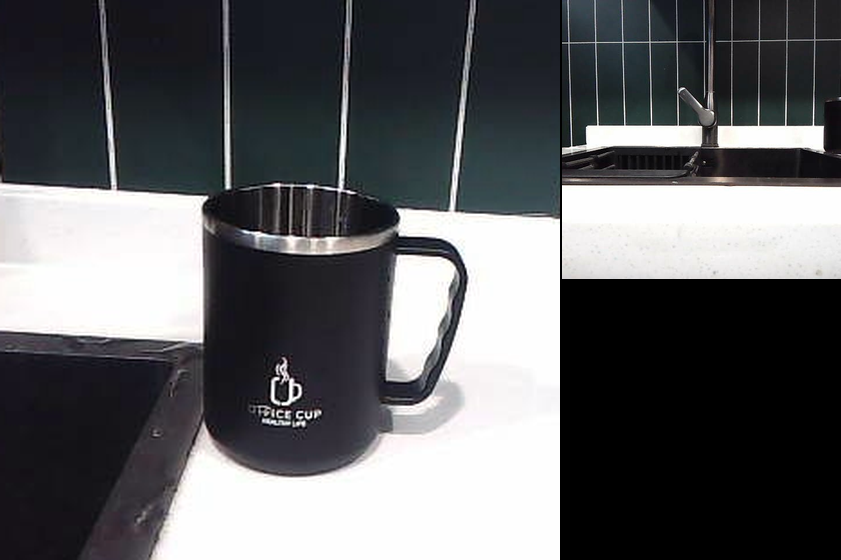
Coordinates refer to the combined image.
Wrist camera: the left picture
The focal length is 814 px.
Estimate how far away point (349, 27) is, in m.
0.519
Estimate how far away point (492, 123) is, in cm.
54.1
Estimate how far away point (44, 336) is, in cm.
45.6
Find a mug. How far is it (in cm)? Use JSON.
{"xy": [298, 338], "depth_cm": 32.7}
